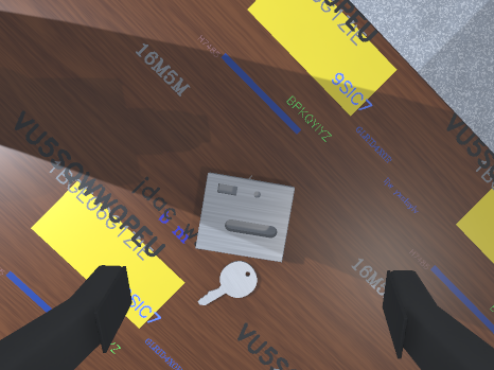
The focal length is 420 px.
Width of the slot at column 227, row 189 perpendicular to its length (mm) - 7 mm
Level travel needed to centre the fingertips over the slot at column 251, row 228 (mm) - 8 mm
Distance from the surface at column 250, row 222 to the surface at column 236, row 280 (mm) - 50 mm
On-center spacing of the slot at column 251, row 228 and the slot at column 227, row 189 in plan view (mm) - 34 mm
